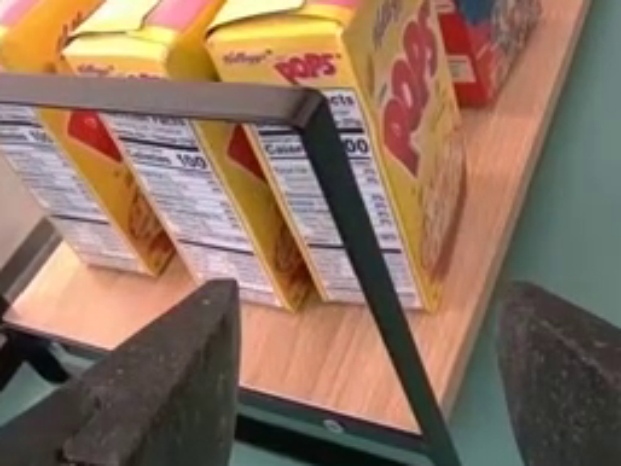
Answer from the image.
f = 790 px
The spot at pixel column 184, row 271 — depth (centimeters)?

32.3 cm, roughly.

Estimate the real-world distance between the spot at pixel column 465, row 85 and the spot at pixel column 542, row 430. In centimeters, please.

That's roughly 25.6 cm.

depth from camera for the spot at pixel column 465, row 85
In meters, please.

Its depth is about 0.330 m.

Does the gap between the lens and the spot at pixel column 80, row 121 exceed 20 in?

no

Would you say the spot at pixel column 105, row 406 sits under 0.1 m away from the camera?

yes

